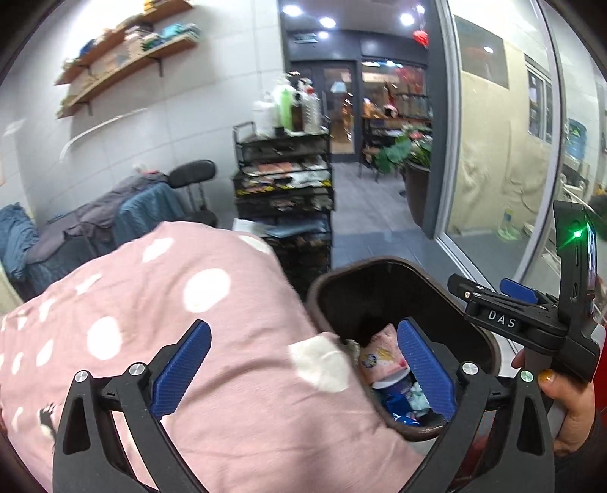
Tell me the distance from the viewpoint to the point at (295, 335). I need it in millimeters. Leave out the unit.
241
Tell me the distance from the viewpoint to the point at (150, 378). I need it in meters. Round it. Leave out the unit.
0.06
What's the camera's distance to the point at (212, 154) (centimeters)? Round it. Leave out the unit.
120
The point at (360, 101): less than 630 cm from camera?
Yes
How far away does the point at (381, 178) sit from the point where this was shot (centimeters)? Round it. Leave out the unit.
331
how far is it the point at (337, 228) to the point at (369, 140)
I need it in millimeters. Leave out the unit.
2341
